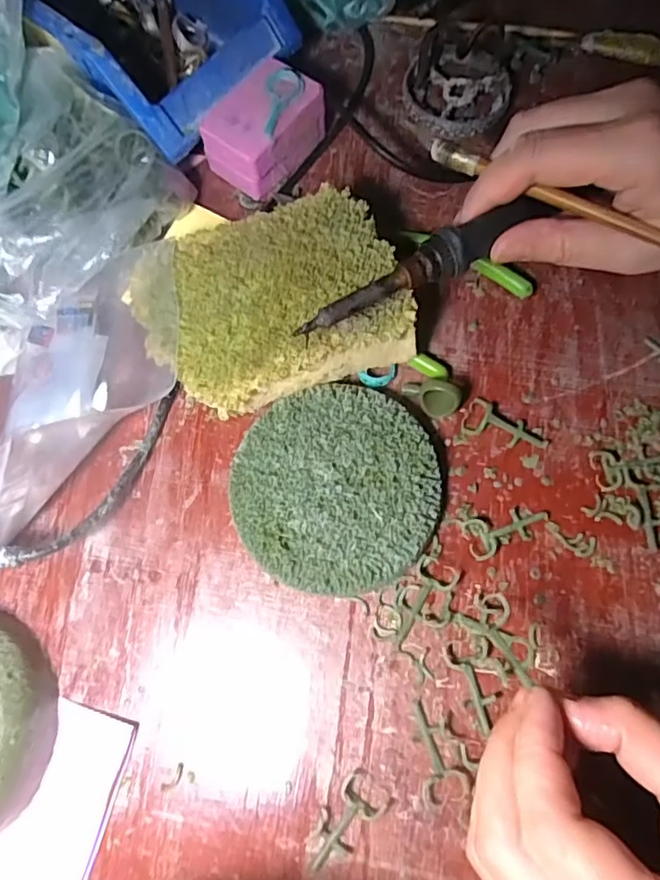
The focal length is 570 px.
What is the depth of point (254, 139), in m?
0.334
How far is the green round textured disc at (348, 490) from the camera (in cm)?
29.0
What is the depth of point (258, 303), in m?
0.282
